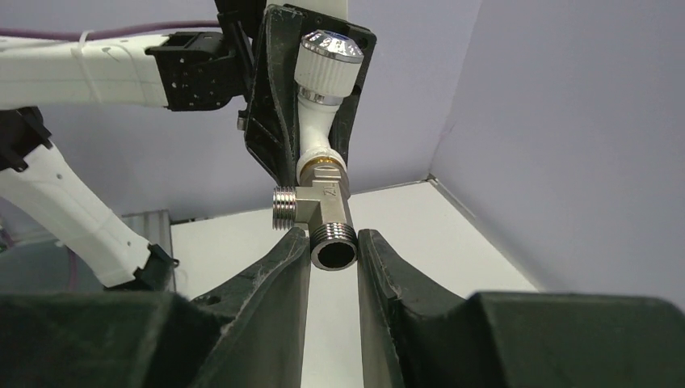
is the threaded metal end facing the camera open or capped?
open, not capped
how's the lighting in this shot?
it's fairly soft and even, though the gripper fingers up close look dark.
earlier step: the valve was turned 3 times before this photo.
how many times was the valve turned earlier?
it was turned 3 times.
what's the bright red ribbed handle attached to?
the ribbed handle is white, not red
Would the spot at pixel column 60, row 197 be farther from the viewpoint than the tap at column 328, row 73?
yes
